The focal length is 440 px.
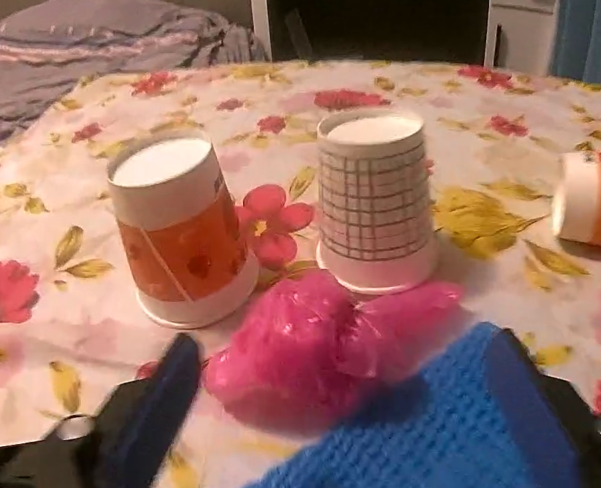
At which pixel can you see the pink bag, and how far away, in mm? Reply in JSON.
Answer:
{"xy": [302, 346], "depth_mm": 142}

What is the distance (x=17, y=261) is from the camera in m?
0.27

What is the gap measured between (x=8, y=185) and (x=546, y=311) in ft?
1.51

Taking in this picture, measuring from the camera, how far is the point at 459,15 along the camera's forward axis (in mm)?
1192

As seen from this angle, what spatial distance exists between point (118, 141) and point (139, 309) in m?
0.24

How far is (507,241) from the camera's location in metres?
0.24

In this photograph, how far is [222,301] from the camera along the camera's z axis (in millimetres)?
217

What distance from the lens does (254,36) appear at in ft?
4.13

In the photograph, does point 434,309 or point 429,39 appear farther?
point 429,39

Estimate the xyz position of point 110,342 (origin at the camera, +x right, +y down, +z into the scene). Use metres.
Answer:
(-0.100, 0.052, 0.212)

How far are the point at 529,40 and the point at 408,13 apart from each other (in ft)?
1.43

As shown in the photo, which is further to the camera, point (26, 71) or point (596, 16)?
point (26, 71)

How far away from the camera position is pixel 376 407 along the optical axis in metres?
0.17

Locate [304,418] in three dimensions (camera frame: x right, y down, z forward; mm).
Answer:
(1, 73, 173)

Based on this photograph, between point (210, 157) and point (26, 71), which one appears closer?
point (210, 157)

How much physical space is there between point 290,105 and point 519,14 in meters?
1.03

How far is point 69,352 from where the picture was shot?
20.7 cm

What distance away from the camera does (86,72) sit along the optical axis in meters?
1.09
